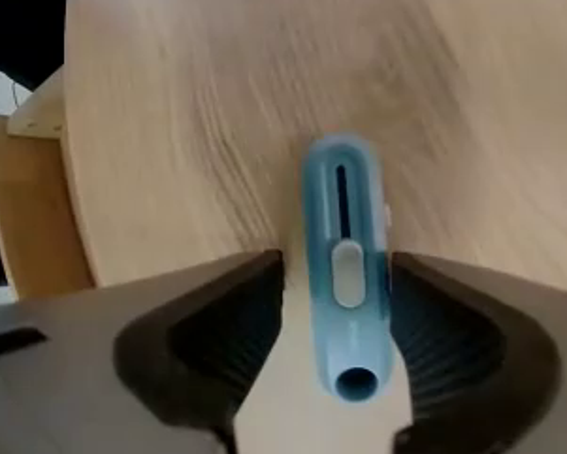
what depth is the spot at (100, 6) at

130 mm.

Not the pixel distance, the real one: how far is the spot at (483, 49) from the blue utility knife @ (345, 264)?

117 mm.

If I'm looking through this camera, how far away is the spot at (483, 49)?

94 mm.

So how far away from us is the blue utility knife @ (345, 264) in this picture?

106 mm.

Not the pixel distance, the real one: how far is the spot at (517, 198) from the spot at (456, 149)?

38 mm.

